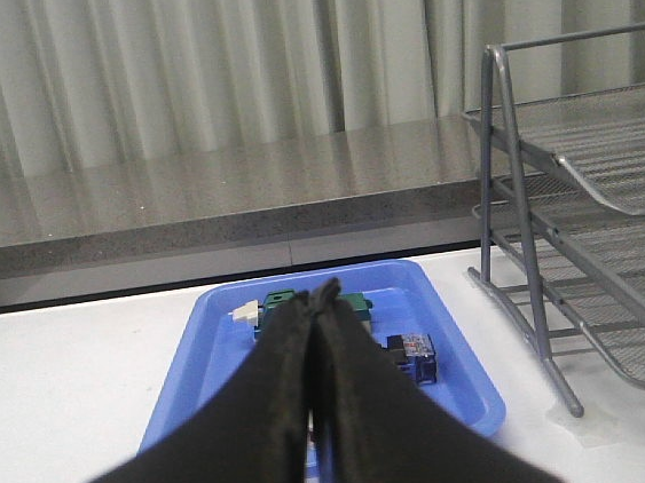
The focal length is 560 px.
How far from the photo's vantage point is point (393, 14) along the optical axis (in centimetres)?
120.1

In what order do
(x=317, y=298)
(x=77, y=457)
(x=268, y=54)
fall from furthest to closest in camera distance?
(x=268, y=54) > (x=77, y=457) > (x=317, y=298)

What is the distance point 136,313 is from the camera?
719 millimetres

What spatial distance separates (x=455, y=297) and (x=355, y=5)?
2.718 ft

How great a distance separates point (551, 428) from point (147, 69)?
1155 mm

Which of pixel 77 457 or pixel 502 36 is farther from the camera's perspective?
pixel 502 36

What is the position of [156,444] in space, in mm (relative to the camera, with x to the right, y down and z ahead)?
(-20, 24, 69)

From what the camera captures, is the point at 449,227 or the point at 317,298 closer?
the point at 317,298

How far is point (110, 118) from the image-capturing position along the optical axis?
4.366ft

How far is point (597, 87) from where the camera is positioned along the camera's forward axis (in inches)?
51.49

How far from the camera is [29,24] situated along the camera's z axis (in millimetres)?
1240

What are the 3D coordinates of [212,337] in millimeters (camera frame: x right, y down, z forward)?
(-118, 102, 609)

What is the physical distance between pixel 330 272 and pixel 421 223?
159 mm

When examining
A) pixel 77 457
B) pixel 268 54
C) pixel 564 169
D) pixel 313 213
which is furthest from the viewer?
pixel 268 54

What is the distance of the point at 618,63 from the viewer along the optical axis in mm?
1276

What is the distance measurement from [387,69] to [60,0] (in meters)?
0.742

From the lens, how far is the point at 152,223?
75.5 cm

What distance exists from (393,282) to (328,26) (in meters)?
0.783

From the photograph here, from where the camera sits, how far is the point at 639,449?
15.28 inches

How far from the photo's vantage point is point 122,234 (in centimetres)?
75.0

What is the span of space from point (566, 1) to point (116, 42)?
1.005 metres

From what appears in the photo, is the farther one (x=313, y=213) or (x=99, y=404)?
(x=313, y=213)

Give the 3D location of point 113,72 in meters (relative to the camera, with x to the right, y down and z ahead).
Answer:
(-0.486, -0.394, 1.287)
